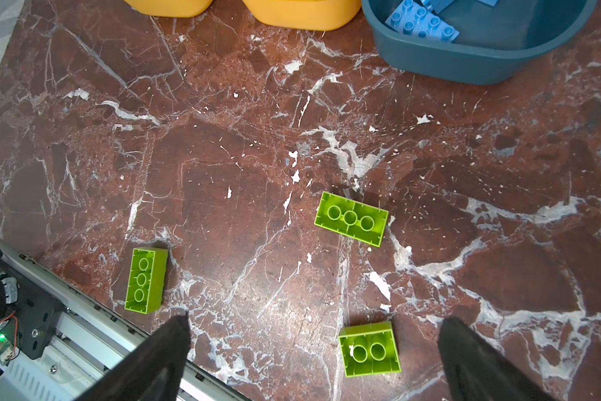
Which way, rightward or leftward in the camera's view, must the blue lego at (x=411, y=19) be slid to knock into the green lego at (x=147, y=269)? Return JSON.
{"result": "leftward"}
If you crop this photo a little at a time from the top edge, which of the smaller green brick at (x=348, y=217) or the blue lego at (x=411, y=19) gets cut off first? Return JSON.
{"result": "the blue lego"}
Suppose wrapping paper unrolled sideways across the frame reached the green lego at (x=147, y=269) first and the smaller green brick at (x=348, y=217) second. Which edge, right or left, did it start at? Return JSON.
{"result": "left"}
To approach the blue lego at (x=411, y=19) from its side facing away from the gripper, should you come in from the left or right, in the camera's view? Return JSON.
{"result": "right"}
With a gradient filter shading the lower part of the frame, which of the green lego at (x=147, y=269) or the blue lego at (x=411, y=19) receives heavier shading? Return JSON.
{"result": "the green lego"}
